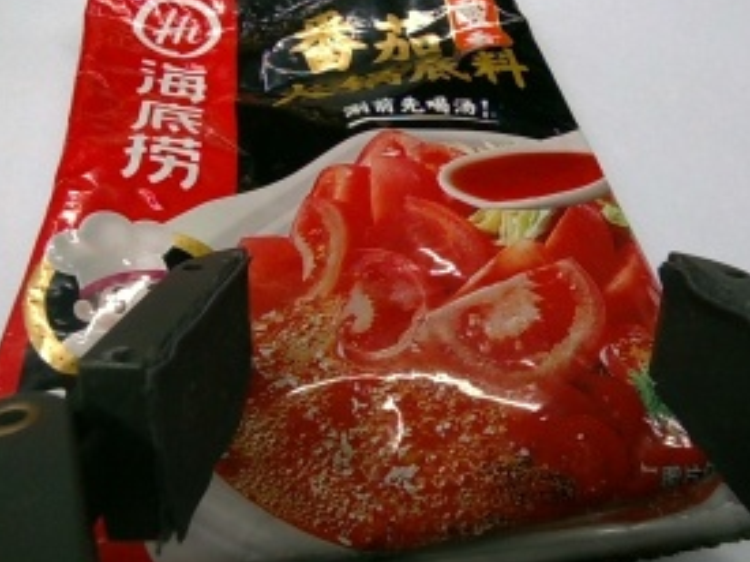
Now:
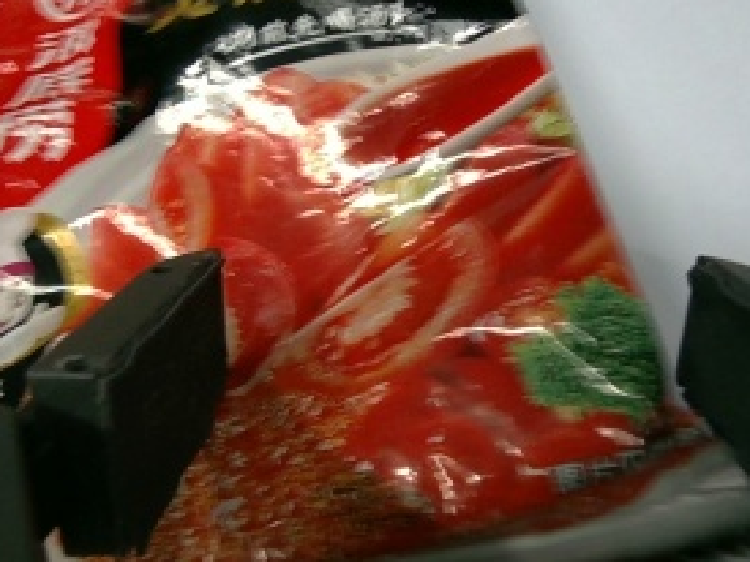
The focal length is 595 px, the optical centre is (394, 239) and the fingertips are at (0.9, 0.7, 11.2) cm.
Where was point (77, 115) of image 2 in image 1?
[200, 148]
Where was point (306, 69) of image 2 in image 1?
[414, 133]
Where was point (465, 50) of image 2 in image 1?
[540, 143]
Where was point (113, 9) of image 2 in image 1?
[214, 57]
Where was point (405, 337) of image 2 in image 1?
[546, 348]
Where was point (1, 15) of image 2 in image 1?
[101, 33]
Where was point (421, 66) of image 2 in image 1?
[507, 147]
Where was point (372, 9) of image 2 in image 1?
[463, 101]
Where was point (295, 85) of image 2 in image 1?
[406, 142]
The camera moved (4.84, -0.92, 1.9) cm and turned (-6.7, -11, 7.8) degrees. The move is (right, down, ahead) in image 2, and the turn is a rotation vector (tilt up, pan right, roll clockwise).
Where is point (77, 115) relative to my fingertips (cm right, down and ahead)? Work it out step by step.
Same point in image 1: (200, 148)
Lens distortion: small
Without the rotation = (200, 148) rotated by (6.7, 11, -7.8) degrees = (302, 100)
Parallax in x = 302 − 77 = 225 px
Pixels from centre = 302 − 394 = -92 px
Depth = (focal length × move right − pixels from centre × move ahead) ÷ parallax = (595 × 4.84 − (-92) × 1.9) ÷ 225 = (2879.8 − (-174.8)) ÷ 225 = 3054.6 ÷ 225 = 13.6 cm
Right of the camera = (x − centre x) × depth ÷ focal length = (77 − 394) × 13.6 ÷ 595 = -7.2 cm
Down from the camera = (y − centre y) × depth ÷ focal length = (115 − 239) × 13.6 ÷ 595 = -2.8 cm
Offset = (right, down, depth) − fingertips = (-7.2, -2.8, 13.6) − (0.9, 0.7, 11.2) = (-8.1, -3.5, 2.4) cm
Would the fingertips close on that exact spot? no
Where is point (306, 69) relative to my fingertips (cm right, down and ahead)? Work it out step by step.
Same point in image 1: (414, 133)
Lens distortion: small
Without the rotation = (414, 133) rotated by (6.7, 11, -7.8) degrees = (512, 46)
Parallax in x = 512 − 306 = 206 px
Pixels from centre = 512 − 394 = 118 px
Depth = (focal length × move right − pixels from centre × move ahead) ÷ parallax = (595 × 4.84 − 118 × 1.9) ÷ 206 = (2879.8 − 224.2) ÷ 206 = 2655.6 ÷ 206 = 12.9 cm
Right of the camera = (x − centre x) × depth ÷ focal length = (306 − 394) × 12.9 ÷ 595 = -1.9 cm
Down from the camera = (y − centre y) × depth ÷ focal length = (69 − 239) × 12.9 ÷ 595 = -3.7 cm
Offset = (right, down, depth) − fingertips = (-1.9, -3.7, 12.9) − (0.9, 0.7, 11.2) = (-2.8, -4.4, 1.7) cm
Would the fingertips close on that exact spot? no
